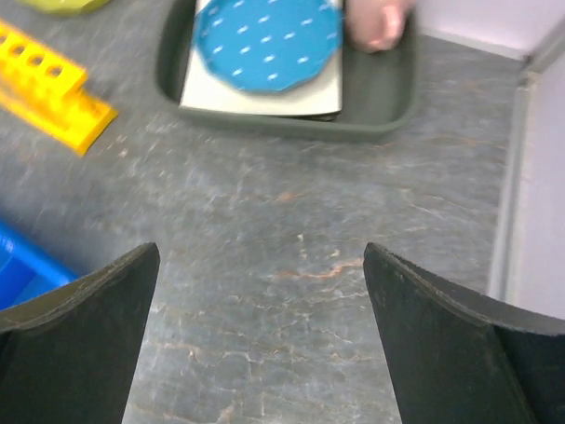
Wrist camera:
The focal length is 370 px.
Operator: Is the blue divided bin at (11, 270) at a distance of less than 30 cm from the tips of the gripper fingers? Answer yes or no.
Robot: No.
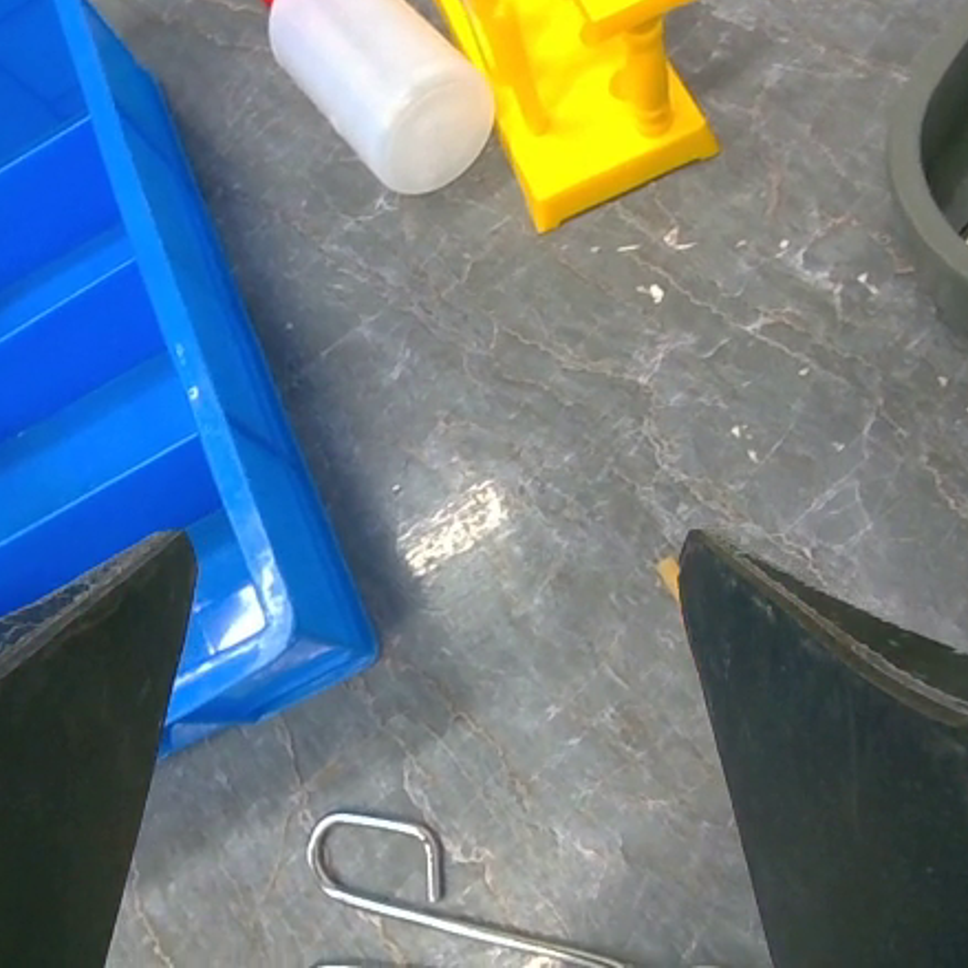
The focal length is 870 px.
Operator: Is the blue divided bin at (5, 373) at a distance of less than 17 cm from the tips of the gripper fingers? Answer yes or no.
Robot: No.
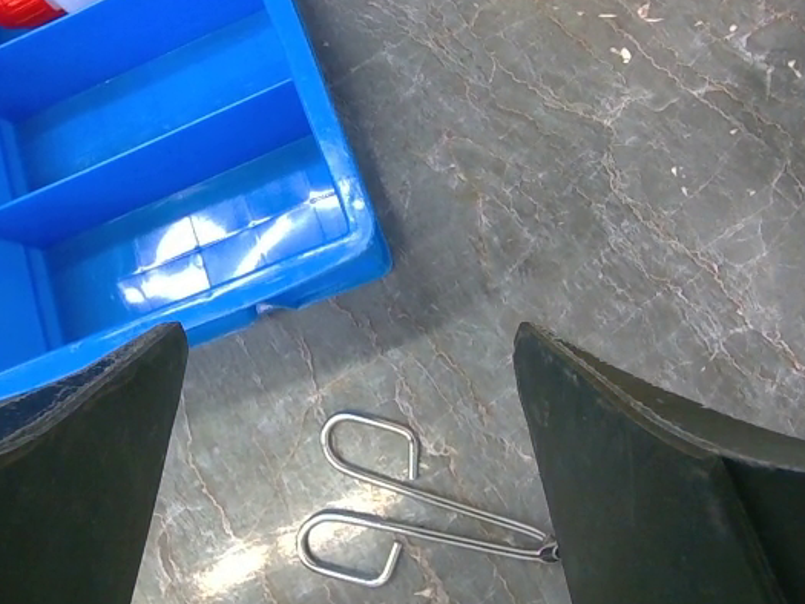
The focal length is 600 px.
Operator: Is the blue divided bin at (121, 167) at a distance of less than 10 cm from the tips of the gripper fingers? Answer yes or no.
Robot: No.
